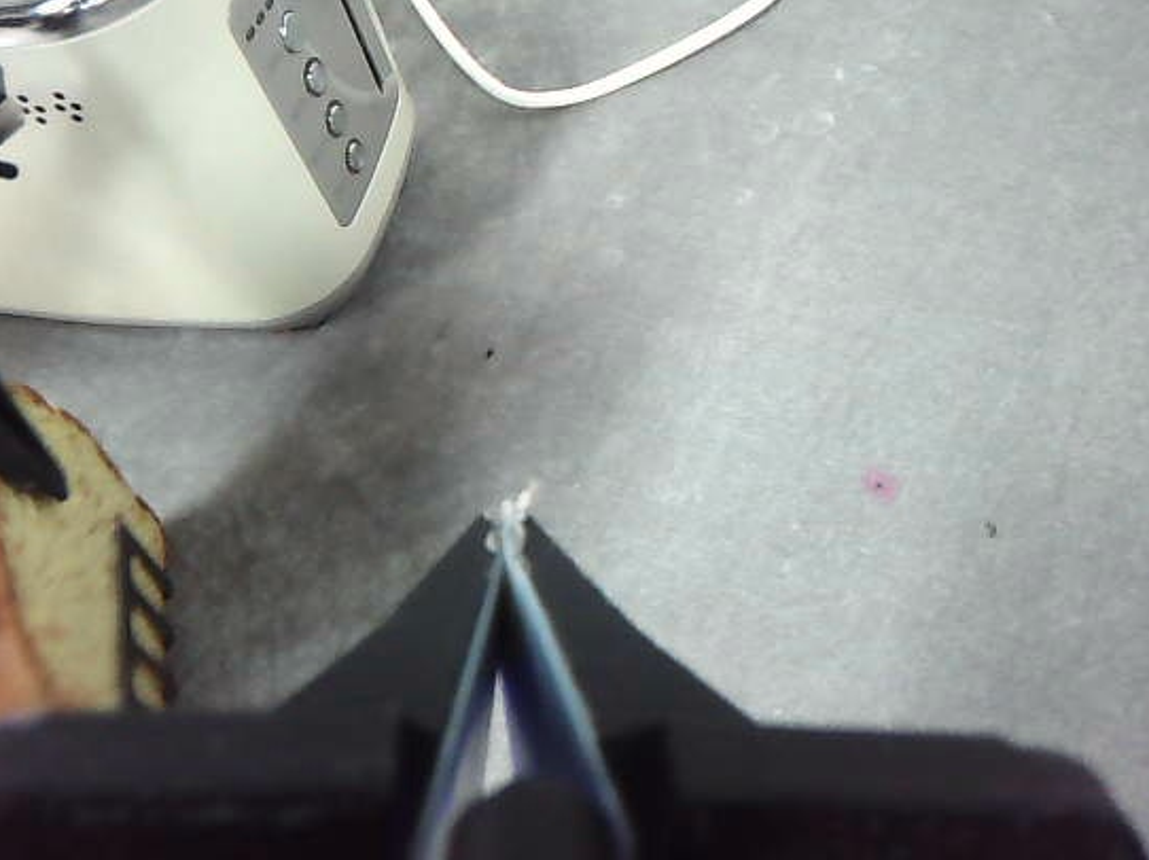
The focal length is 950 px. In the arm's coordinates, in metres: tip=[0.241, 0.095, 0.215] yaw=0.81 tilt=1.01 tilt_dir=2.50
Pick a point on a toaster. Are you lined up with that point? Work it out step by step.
Toaster: at (147, 162)
Going straight down, the gripper lands at: (642, 819)
Gap right in the picture ≈ -0.144 m
Gap up in the picture ≈ 0.185 m
Picture right, in the arm's axes = (cos(yaw), sin(yaw)) = (cos(0.81), sin(0.81)) = (0.689, 0.724)
Picture up, in the arm's axes = (-sin(yaw), cos(yaw)) = (-0.724, 0.689)
Move = gap right × picture right + gap up × picture up = -0.144 × (0.689, 0.724) + 0.185 × (-0.724, 0.689) = (-0.233, 0.023) m
New position = tip + move = (0.241, 0.095) + (-0.233, 0.023) = (0.008, 0.118) m
Distance to move = √((-0.233)² + 0.023²) = 0.234 m
Lined up (within 0.02 m)? 0.234 ≥ 0.02, so no
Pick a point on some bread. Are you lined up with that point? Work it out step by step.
Bread: at (41, 545)
Going straight down, the gripper lands at: (642, 819)
Gap right in the picture ≈ -0.160 m
Gap up in the picture ≈ 0.058 m
Picture right, in the arm's axes = (cos(yaw), sin(yaw)) = (cos(0.81), sin(0.81)) = (0.689, 0.724)
Picture up, in the arm's axes = (-sin(yaw), cos(yaw)) = (-0.724, 0.689)
Move = gap right × picture right + gap up × picture up = -0.160 × (0.689, 0.724) + 0.058 × (-0.724, 0.689) = (-0.152, -0.076) m
New position = tip + move = (0.241, 0.095) + (-0.152, -0.076) = (0.089, 0.019) m
Distance to move = √((-0.152)² + (-0.076)²) = 0.170 m
Lined up (within 0.02 m)? 0.170 ≥ 0.02, so no
